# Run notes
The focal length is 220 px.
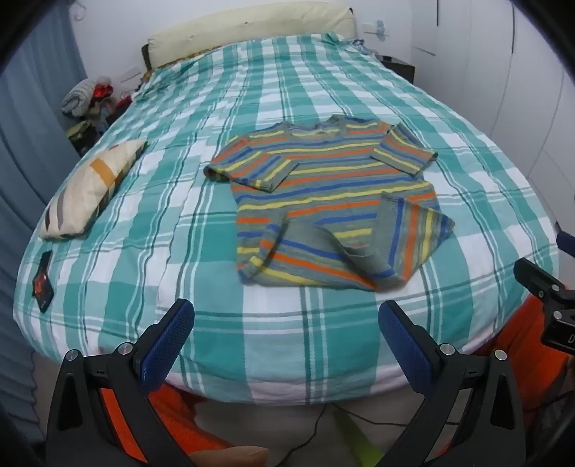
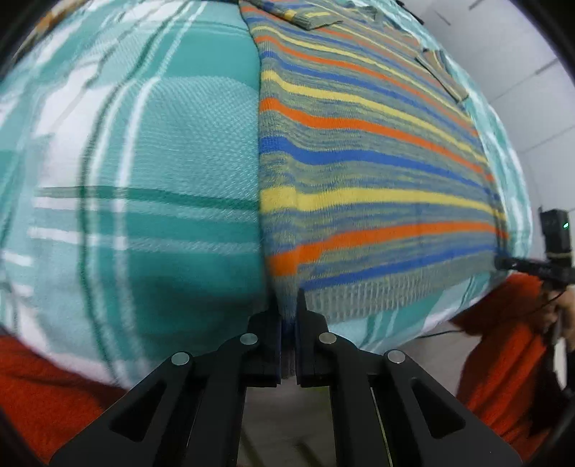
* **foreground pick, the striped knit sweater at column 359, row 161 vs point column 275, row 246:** point column 275, row 246
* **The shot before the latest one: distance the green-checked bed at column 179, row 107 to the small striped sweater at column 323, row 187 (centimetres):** 85.1
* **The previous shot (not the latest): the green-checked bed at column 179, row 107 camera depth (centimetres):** 79.1
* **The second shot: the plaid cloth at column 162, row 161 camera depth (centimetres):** 10.0
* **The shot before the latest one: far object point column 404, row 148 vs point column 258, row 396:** point column 404, row 148
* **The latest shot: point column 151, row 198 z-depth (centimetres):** 9.7
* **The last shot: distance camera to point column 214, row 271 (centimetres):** 11.0
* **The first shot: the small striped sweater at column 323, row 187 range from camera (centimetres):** 36.3
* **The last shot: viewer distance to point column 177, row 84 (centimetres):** 10.8
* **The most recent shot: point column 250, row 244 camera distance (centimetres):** 11.7
